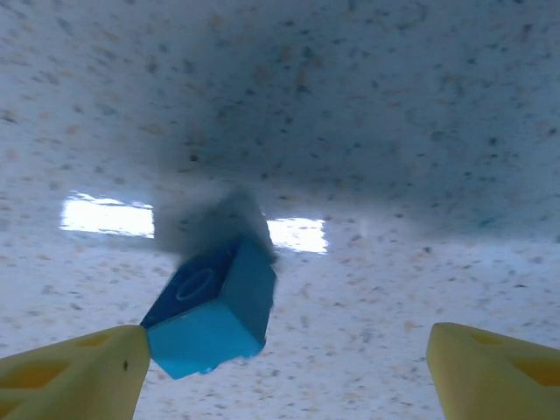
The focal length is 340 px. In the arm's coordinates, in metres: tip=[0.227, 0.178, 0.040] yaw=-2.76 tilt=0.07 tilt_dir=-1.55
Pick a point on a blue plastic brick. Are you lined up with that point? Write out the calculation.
Blue plastic brick: at (206, 319)
Spot straight below the gripper: (283, 276)
Error right in the picture: about -0.021 m
Error up in the picture: about 0.007 m (as if seen from straight overhead; perspective puts the point's pixel below the landing spot)
Picture right, in the arm's axes = (cos(yaw), sin(yaw)) = (cos(-2.76), sin(-2.76)) = (-0.928, -0.372)
Picture up, in the arm's axes = (-sin(yaw), cos(yaw)) = (0.372, -0.928)
Move = error right * picture right + error up * picture up = -0.021 * (-0.928, -0.372) + 0.007 * (0.372, -0.928) = (0.022, 0.001) m
New position = tip + move = (0.227, 0.178) + (0.022, 0.001) = (0.249, 0.179) m
Length of the move = sqrt(0.022^2 + 0.001^2) = 0.022 m
Lined up (within 0.02 m)? 0.022 >= 0.02, so no
